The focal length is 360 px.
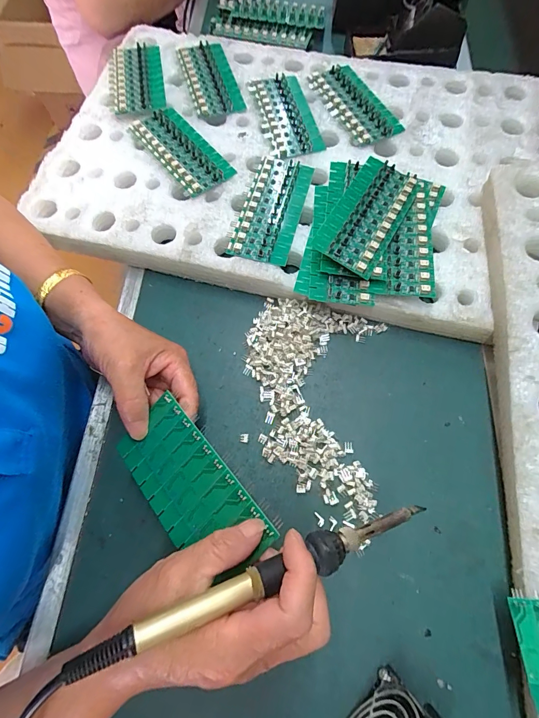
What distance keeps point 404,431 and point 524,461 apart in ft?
0.31

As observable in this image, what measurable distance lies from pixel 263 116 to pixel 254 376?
0.33 metres

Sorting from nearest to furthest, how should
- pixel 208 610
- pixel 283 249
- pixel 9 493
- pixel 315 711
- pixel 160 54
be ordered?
pixel 208 610, pixel 9 493, pixel 315 711, pixel 283 249, pixel 160 54

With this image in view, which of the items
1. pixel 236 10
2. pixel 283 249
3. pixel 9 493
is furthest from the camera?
pixel 236 10

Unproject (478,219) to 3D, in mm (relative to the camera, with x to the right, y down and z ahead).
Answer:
(221, -147, 383)

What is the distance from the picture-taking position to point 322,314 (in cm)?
37.7

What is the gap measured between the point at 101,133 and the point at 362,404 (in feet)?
1.46

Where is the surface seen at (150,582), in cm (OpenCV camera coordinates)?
(-6.5, 12.2, 19.8)

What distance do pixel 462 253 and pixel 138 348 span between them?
0.33 metres

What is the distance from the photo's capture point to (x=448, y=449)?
33.6cm

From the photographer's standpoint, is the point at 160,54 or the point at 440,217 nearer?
the point at 440,217

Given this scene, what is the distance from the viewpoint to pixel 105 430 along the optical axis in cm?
34.3

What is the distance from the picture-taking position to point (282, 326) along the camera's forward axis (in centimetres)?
36.8

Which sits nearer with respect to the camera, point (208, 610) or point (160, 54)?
point (208, 610)

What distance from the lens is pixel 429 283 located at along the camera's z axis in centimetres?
34.3

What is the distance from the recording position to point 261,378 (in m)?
0.36

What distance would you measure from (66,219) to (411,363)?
39.9 centimetres

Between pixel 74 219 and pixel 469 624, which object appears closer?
pixel 469 624

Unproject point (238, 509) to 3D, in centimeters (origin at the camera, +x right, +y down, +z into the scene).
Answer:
(-2.1, 10.0, 24.1)

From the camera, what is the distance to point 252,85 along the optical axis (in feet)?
1.52

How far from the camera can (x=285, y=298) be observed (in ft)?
1.26

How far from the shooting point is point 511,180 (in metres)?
0.36

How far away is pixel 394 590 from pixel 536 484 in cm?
13.9
